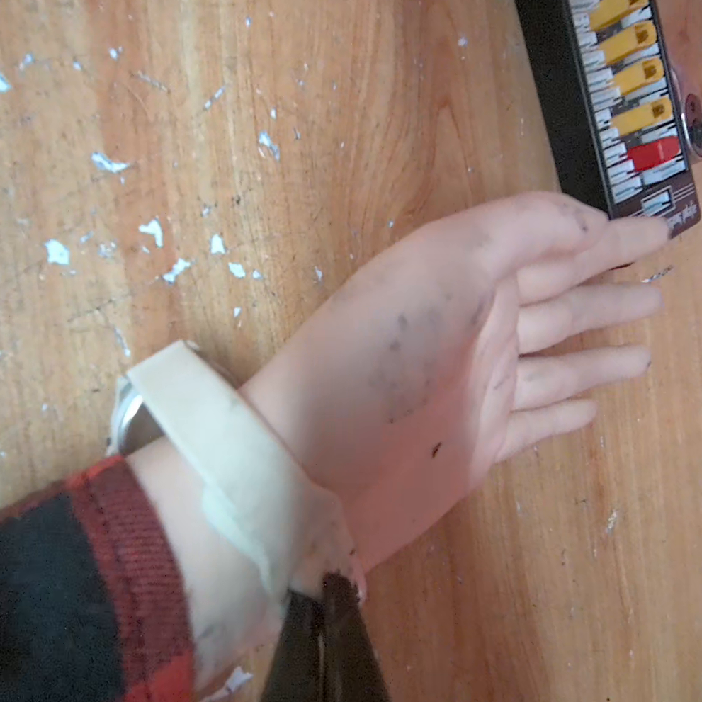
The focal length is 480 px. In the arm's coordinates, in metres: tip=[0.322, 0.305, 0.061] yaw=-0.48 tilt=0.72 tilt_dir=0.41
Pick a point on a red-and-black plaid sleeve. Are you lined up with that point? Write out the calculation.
Red-and-black plaid sleeve: at (13, 652)
Spot straight below the gripper: (247, 538)
Offset right in the picture ≈ -0.053 m
Offset up in the picture ≈ 0.000 m
Picture right, in the arm's axes = (cos(yaw), sin(yaw)) = (cos(-0.48), sin(-0.48)) = (0.887, -0.462)
Picture up, in the arm's axes = (-sin(yaw), cos(yaw)) = (0.462, 0.887)
Move = offset right · picture right + offset up · picture up = -0.053 · (0.887, -0.462) + 0.000 · (0.462, 0.887) = (-0.047, 0.024) m
Goal = tip + move = (0.322, 0.305) + (-0.047, 0.024) = (0.275, 0.329) m
Distance to move = √((-0.047)² + 0.024²) = 0.053 m
Lined up (within 0.02 m)? 0.053 ≥ 0.02, so no
